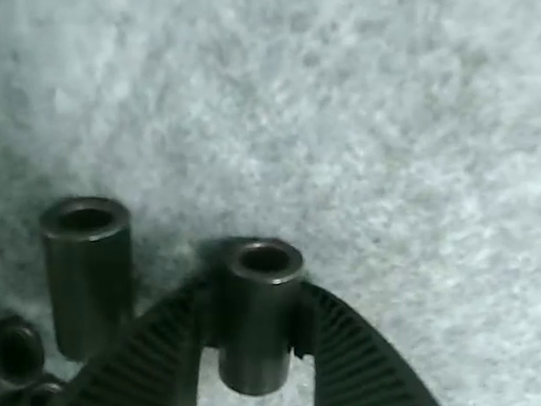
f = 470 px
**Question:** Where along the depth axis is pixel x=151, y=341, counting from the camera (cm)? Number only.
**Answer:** 9.7

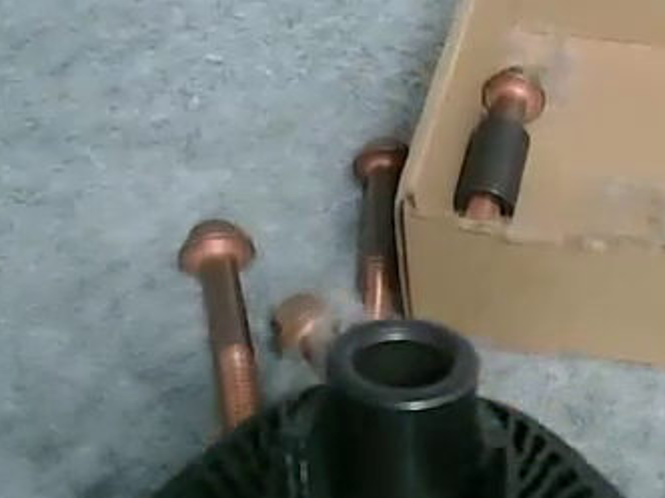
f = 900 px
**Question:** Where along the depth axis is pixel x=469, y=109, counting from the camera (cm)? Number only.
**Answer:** 27.7

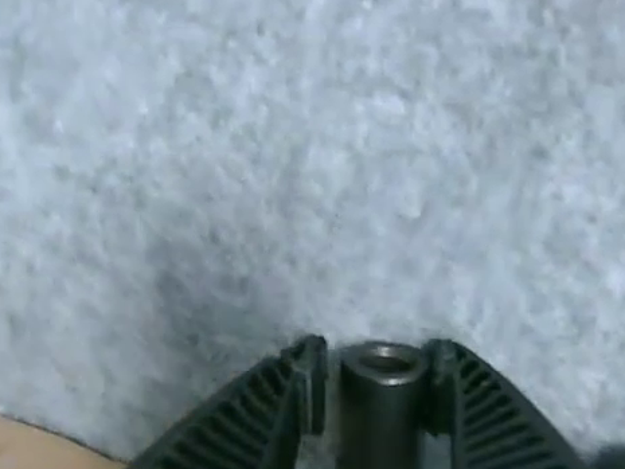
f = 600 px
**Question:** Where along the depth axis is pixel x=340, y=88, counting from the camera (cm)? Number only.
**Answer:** 12.4

